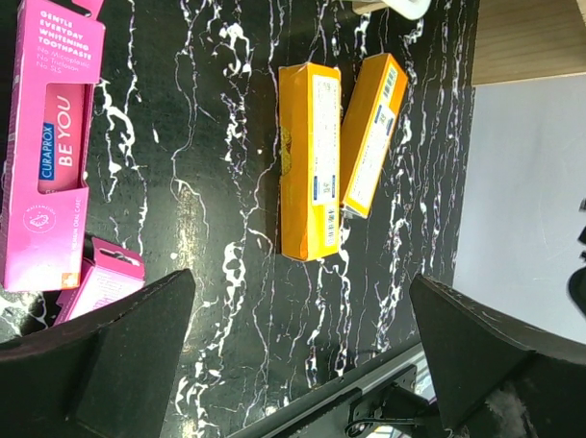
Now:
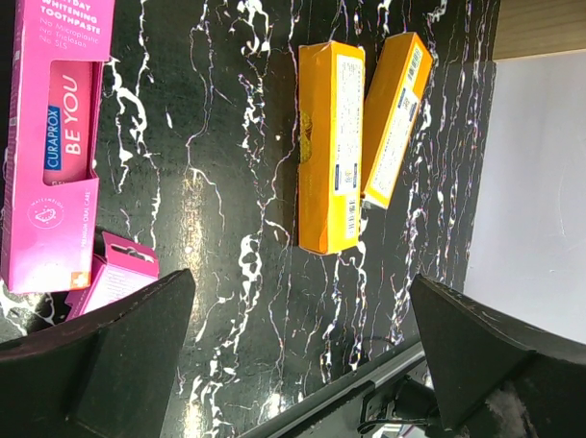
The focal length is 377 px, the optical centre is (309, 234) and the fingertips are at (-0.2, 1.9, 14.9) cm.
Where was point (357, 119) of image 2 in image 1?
[334, 134]
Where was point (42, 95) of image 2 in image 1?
[38, 113]
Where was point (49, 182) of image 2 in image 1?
[43, 190]
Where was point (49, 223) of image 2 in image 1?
[42, 227]
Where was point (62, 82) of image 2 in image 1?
[56, 102]
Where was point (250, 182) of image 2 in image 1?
[233, 193]
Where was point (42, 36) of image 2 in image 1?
[39, 62]
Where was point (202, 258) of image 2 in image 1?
[187, 264]
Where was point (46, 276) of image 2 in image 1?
[39, 276]
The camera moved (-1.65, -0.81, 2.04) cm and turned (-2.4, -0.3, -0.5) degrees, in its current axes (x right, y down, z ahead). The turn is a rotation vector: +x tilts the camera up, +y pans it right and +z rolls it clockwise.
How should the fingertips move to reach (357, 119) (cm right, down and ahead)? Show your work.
Same point in image 1: (334, 134)
Lens distortion: small
With the camera's turn undone = (334, 134) rotated by (2.4, 0.3, 0.5) degrees = (337, 117)
Disparity in x = 337 - 357 = -20 px
Pixels from centre = 337 - 309 = 28 px
Depth = (focal length * move right - pixels from centre * move ahead) / disparity = (377 * (-1.65) - 28 * 2.04) / (-20) = (-622.05 - 57.12) / (-20) = -679.17 / (-20) = 34.0 cm
Right of the camera = (x - centre x) * depth / focal length = (357 - 309) * 34.0 / 377 = 4.3 cm
Down from the camera = (y - centre y) * depth / focal length = (119 - 234) * 34.0 / 377 = -10.4 cm
Offset = (right, down, depth) - fingertips = (4.3, -10.4, 34.0) - (-0.2, 1.9, 14.9) = (4.5, -12.3, 19.1) cm
Between the fingers? no
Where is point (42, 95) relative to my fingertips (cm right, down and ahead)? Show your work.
Same point in image 1: (38, 113)
Lens distortion: small
With the camera's turn undone = (38, 113) rotated by (2.4, 0.3, 0.5) degrees = (38, 93)
Disparity in x = 38 - 42 = -4 px, too small to triangulate
Depth by eye ≈ 17.9 cm
Right of the camera ≈ -12.9 cm
Down from the camera ≈ -6.7 cm
Offset = (right, down, depth) - fingertips = (-12.9, -6.7, 17.9) - (-0.2, 1.9, 14.9) = (-12.7, -8.6, 3.0) cm
Between the fingers? no
